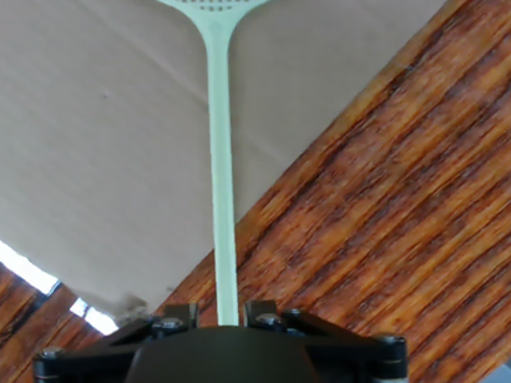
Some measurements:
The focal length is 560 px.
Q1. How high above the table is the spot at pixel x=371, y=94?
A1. 0.000 metres

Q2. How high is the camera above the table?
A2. 0.290 metres

